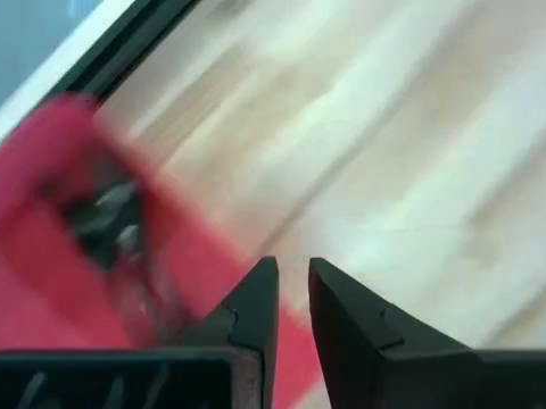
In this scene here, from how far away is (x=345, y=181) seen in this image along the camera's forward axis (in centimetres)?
24.5

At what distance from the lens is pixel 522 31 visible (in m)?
0.26

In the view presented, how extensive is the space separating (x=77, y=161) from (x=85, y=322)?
101 mm

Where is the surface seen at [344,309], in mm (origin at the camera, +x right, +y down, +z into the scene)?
(14, 21, 73)

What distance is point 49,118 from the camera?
163 mm

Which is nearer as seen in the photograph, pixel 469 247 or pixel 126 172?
pixel 126 172

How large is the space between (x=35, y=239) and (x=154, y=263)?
73mm

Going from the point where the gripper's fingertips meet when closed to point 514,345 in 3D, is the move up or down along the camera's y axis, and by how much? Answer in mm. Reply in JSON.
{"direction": "down", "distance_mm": 81}

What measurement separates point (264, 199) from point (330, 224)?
0.05 m

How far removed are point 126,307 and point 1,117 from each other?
5.37 inches

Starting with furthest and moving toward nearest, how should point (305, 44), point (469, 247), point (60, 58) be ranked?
point (469, 247) → point (305, 44) → point (60, 58)

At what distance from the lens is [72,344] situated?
0.23 meters

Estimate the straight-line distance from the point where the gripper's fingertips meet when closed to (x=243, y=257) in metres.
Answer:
0.13

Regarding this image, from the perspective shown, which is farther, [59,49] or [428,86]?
[428,86]

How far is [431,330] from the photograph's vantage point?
0.07 m

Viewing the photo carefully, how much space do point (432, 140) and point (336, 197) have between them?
7.7 centimetres

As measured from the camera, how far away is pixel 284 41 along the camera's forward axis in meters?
0.24

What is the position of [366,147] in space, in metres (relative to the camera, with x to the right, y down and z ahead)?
(0.062, -0.038, 0.246)

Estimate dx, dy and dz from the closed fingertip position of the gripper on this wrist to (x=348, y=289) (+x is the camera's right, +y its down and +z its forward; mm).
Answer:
(11, -1, -27)

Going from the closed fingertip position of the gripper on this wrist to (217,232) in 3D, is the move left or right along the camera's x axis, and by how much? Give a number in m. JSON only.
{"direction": "left", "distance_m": 0.042}

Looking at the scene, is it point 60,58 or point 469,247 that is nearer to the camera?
point 60,58

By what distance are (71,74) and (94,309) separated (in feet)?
0.47

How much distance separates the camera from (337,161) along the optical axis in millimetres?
244

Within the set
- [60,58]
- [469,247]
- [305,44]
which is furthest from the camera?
[469,247]

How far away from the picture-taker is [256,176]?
0.24 m

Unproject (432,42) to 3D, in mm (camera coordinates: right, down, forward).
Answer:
(106, -108, 248)

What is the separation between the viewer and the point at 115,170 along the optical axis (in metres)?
0.23
